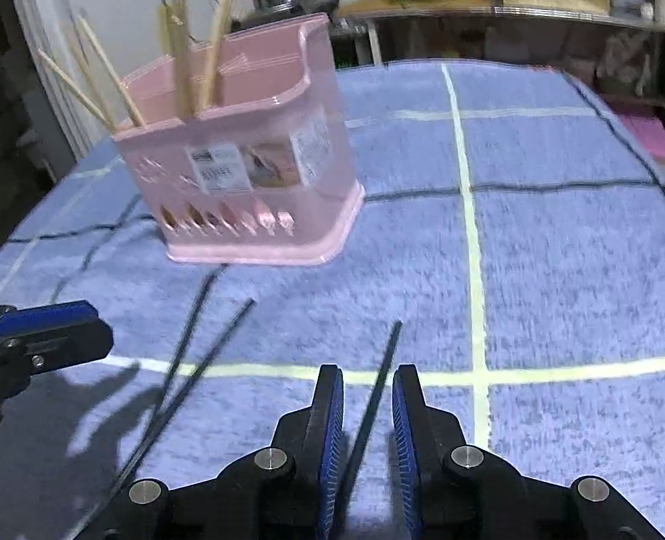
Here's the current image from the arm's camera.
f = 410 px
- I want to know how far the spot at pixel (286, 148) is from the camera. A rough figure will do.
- 22 cm
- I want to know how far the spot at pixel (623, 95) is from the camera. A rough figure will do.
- 108 cm
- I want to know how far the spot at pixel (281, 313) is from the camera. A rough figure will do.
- 24 cm
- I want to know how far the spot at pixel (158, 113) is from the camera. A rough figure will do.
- 27 cm
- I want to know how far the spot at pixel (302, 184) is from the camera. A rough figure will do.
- 23 cm
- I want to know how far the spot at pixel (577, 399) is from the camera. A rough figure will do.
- 15 cm
